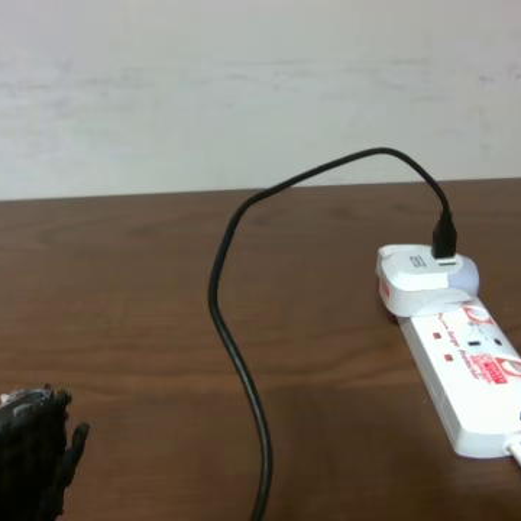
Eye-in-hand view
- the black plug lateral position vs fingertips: Right by 0.111 metres
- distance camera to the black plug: 0.342 metres
